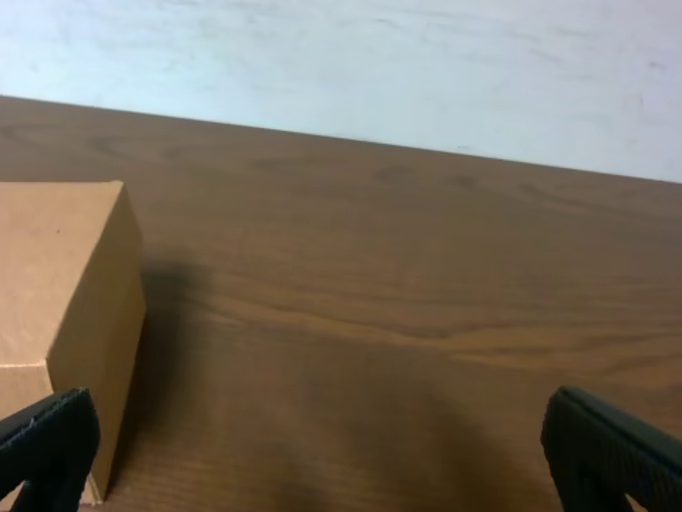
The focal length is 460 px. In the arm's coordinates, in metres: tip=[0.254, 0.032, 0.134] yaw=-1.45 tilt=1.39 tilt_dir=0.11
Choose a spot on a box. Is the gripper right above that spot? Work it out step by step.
Box: pixel (6, 299)
Where the gripper would land: below the picture
Error right in the picture ≈ -0.117 m
Error up in the picture ≈ 0.075 m
Picture right, in the arm's axes = (cos(yaw), sin(yaw)) = (cos(-1.45), sin(-1.45)) = (0.121, -0.993)
Picture up, in the arm's axes = (-sin(yaw), cos(yaw)) = (0.993, 0.121)
Move = error right · picture right + error up · picture up = -0.117 · (0.121, -0.993) + 0.075 · (0.993, 0.121) = (0.060, 0.125) m
Goal = tip + move = (0.254, 0.032) + (0.060, 0.125) = (0.314, 0.157) m
Distance to move = √(0.060² + 0.125²) = 0.139 m
Lined up (within 0.02 m)? 0.139 ≥ 0.02, so no
